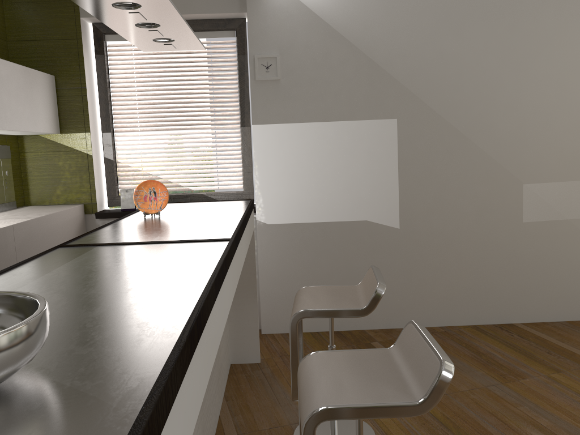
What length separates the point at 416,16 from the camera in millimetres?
3694

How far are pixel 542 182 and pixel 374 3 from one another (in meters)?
1.87

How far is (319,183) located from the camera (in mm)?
3848

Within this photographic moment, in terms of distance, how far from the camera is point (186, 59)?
48.9 ft

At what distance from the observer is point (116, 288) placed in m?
1.26

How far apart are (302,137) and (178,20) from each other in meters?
1.88

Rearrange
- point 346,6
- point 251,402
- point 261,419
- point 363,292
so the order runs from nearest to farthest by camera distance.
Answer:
point 363,292
point 261,419
point 251,402
point 346,6

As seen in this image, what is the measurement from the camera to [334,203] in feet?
12.7

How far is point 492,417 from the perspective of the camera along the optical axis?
105 inches

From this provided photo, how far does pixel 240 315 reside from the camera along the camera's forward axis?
3.42 meters

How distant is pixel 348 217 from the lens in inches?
153

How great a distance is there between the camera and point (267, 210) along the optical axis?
3867 mm

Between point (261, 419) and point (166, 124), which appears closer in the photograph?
point (261, 419)

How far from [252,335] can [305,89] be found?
183 cm

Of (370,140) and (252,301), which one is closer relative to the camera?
(252,301)

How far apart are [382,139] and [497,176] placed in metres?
0.94

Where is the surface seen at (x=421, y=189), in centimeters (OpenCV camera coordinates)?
(101, -22, 387)

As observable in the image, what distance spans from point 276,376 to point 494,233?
2.03m

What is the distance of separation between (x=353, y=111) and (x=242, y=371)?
6.67 feet

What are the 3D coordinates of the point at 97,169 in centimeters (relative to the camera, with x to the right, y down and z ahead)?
(-153, -38, 399)

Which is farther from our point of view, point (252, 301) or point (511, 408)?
point (252, 301)

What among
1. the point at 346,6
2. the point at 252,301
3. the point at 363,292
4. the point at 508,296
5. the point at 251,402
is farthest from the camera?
the point at 508,296

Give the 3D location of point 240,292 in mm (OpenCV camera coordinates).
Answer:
(-335, 507, 3395)
